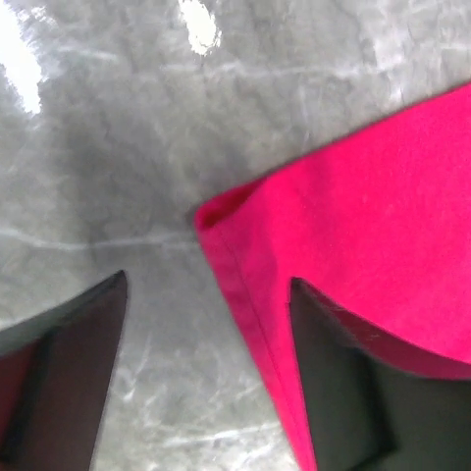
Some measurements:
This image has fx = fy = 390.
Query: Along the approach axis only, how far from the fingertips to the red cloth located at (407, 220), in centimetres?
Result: The approach-axis offset between the TCP and the red cloth located at (407, 220) is 3.7 centimetres.
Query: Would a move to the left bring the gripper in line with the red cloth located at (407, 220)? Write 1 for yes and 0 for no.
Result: 0
